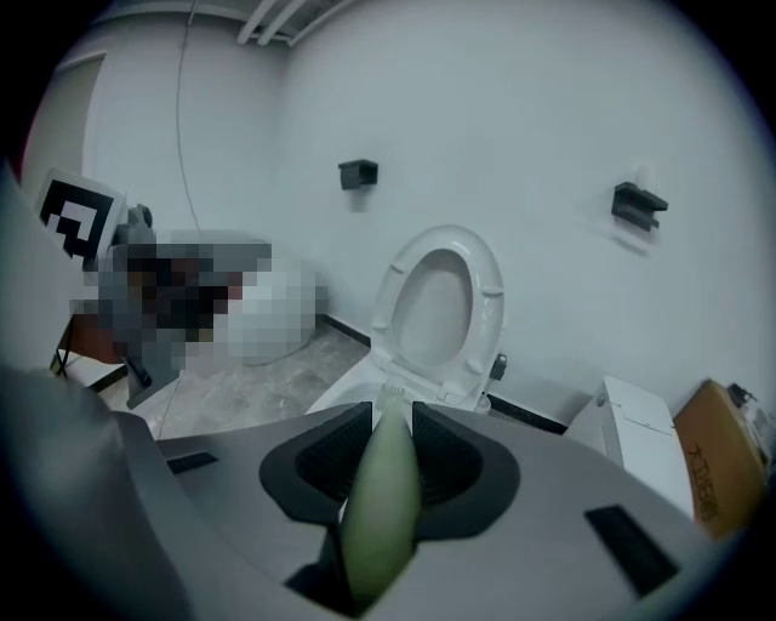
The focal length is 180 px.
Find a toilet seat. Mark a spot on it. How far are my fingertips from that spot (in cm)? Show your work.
Where the fingertips would meet: at (381, 398), depth ~ 10.7 cm
Toilet seat: at (438, 318), depth ~ 50.1 cm
Ahead = object depth - fingertip depth = 50.1 - 10.7 = 39.4 cm
Right of the fingertips ~ 13.5 cm
Down from the fingertips ~ -3.6 cm
Distance = sqrt(ahead**2 + right**2 + down**2) = sqrt(39.4**2 + 13.5**2 + (-3.6)**2) = 41.8 cm
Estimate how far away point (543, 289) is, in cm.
55.5
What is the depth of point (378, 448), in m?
0.085
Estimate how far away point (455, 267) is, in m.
0.441
